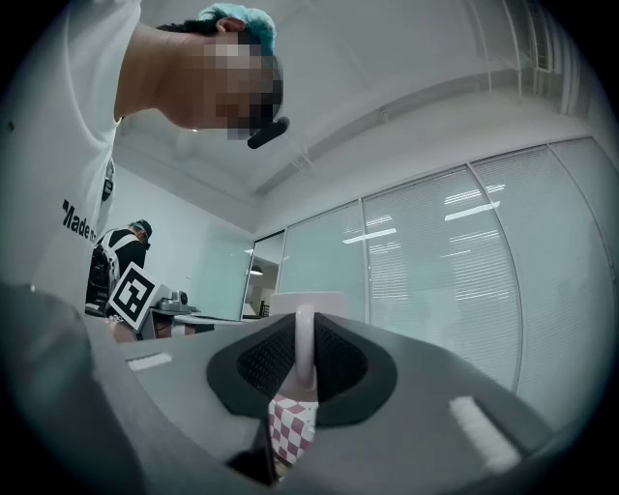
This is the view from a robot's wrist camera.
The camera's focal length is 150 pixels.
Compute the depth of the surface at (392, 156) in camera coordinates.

1.47 m

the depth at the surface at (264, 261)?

2.67 m

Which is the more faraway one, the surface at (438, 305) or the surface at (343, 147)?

the surface at (343, 147)

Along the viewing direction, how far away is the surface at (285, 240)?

2.22 m

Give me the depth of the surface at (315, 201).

2.07 m

